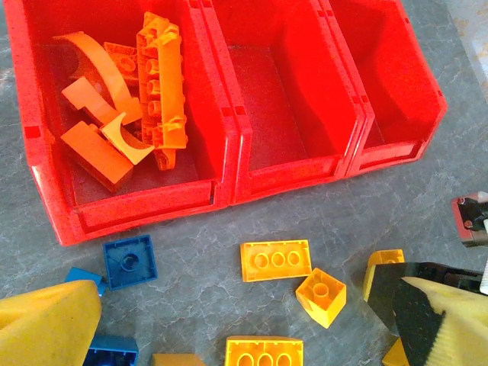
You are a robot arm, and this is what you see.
1. how far ahead along the gripper direction is the curved orange lego at (x=97, y=66)
Use cm. Tell me briefly.
Something like 15.1 centimeters.
2. Left or right: where is the curved orange lego at (x=97, y=66) relative to the jaws? Tell me briefly.
Left, judging by the image.
3. Give the vertical distance between the gripper's pointing direction and the curved orange lego at (x=97, y=66) in the hand-mounted camera view. Use cm. Tell me briefly.
Roughly 5.5 centimeters up.
